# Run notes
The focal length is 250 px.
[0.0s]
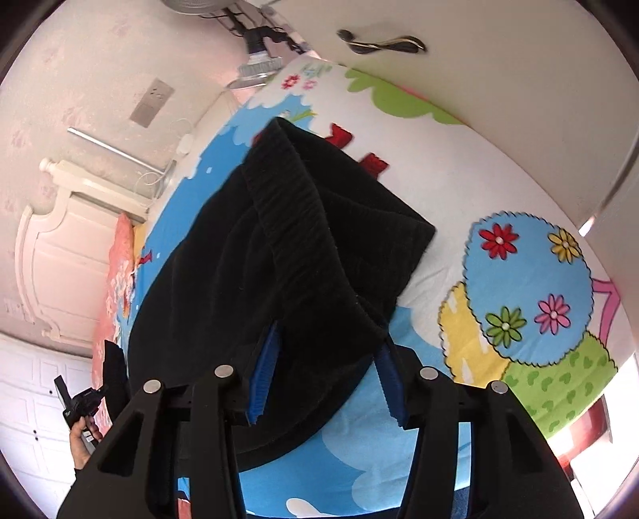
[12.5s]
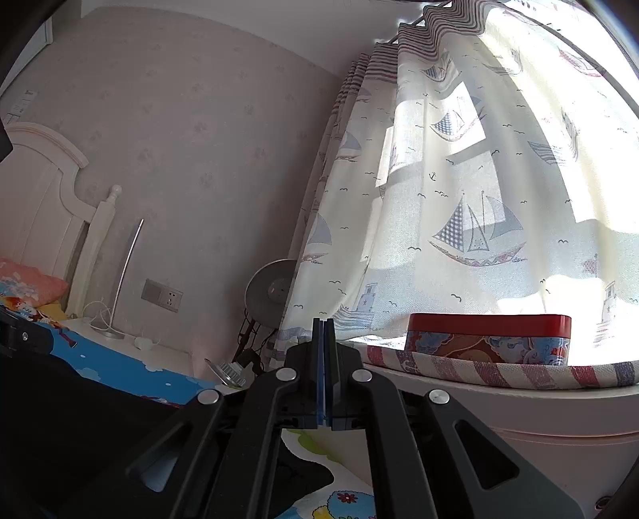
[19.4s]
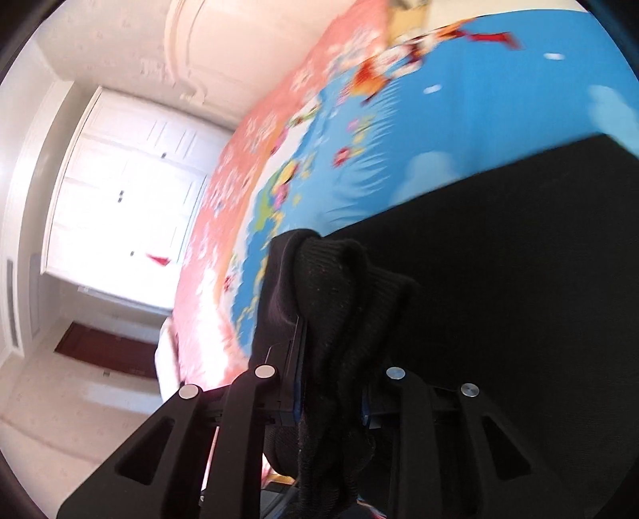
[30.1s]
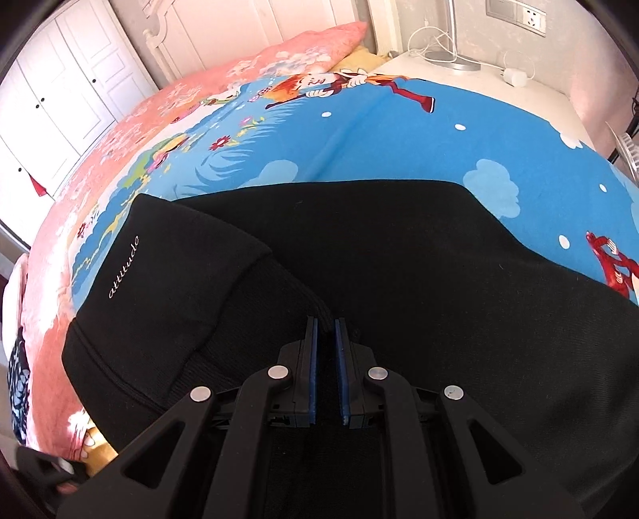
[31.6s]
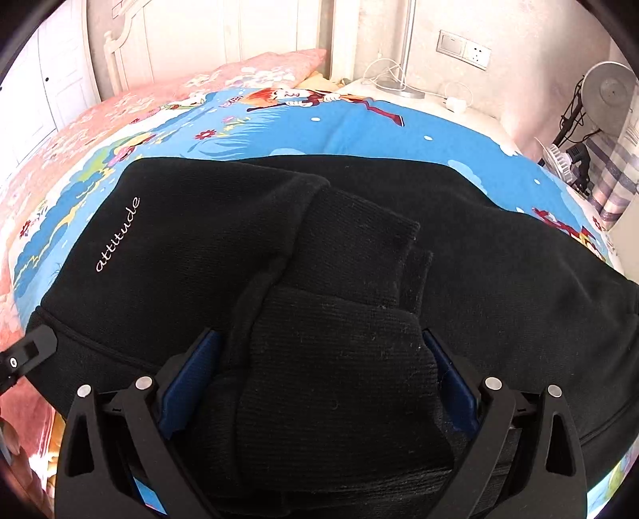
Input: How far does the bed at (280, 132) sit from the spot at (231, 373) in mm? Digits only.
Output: 280
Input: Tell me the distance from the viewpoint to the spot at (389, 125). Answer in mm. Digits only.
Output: 301
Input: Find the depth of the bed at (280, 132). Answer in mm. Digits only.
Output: 273
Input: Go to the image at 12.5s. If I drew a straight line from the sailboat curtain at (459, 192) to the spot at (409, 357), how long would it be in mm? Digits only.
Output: 405
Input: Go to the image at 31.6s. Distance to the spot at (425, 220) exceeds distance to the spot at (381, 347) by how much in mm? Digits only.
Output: 63
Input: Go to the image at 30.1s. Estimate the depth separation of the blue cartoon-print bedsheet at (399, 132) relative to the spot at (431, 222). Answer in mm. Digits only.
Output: 91
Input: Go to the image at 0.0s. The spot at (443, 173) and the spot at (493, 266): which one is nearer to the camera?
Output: spot at (493, 266)
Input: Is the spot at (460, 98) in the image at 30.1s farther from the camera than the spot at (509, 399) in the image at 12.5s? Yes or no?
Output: Yes.
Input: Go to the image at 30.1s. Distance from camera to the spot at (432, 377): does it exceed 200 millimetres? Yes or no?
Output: No.
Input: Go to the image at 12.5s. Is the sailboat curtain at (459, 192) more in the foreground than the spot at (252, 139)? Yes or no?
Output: Yes.
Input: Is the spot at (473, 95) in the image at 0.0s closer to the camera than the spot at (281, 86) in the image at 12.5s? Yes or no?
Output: Yes.
